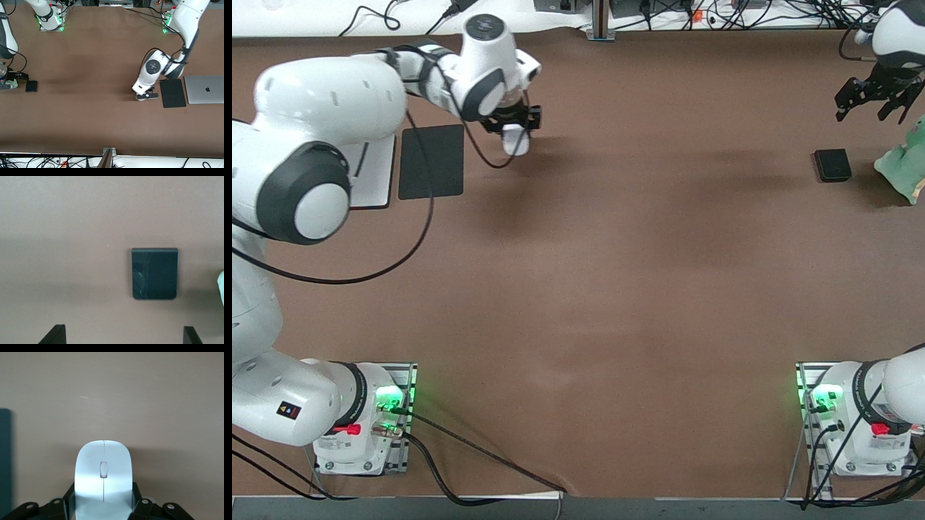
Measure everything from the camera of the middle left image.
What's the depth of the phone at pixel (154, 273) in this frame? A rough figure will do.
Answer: 12 inches
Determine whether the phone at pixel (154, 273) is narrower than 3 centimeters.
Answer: no
